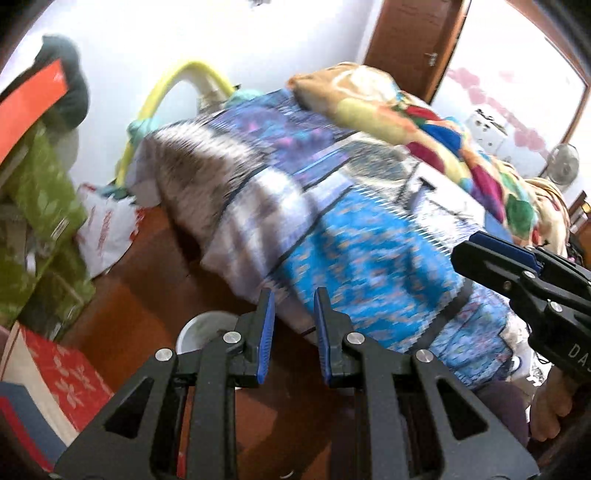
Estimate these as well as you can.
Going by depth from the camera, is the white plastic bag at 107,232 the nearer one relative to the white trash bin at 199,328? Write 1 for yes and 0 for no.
0
